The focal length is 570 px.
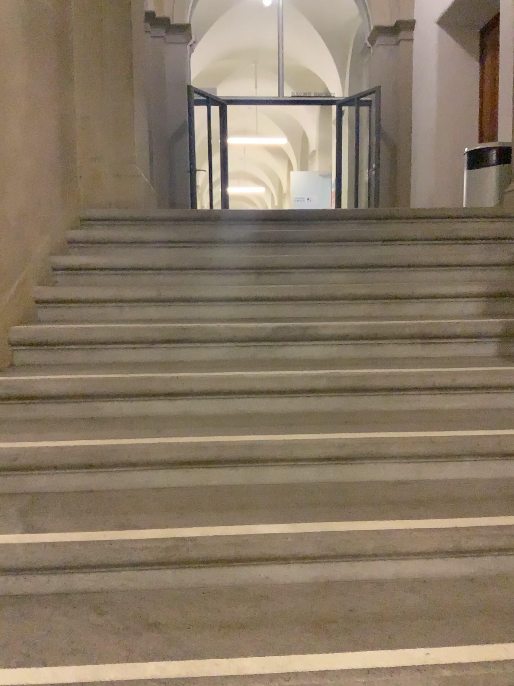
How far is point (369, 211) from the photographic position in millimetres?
3518

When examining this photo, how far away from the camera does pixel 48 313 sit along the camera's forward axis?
250cm

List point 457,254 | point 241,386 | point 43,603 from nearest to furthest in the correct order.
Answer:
point 43,603 → point 241,386 → point 457,254

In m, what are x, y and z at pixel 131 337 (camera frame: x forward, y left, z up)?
(2.38, 0.52, -0.01)

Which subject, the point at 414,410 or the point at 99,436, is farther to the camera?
the point at 414,410

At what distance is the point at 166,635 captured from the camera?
1.31 metres

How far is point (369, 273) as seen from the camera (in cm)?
291

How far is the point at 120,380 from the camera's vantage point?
214 cm

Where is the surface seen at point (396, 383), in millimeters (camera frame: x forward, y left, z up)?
(2156, -529, -180)

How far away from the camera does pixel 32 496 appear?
172 cm

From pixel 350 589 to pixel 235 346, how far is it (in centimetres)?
113

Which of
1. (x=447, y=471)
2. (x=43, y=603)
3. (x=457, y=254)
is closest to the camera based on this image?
(x=43, y=603)

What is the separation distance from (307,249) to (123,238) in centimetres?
102

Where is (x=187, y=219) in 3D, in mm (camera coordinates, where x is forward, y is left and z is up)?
(3402, 408, 688)

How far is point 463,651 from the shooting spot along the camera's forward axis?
1242mm

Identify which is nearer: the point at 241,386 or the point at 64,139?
the point at 241,386

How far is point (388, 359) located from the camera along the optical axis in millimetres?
2303

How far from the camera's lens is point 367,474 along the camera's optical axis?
179 cm

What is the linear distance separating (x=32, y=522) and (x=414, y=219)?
8.90 ft

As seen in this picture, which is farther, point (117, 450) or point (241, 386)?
point (241, 386)

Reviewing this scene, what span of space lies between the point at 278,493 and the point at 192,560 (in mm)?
353

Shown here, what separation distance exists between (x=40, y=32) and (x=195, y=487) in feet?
7.59

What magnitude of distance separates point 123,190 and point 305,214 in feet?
4.00
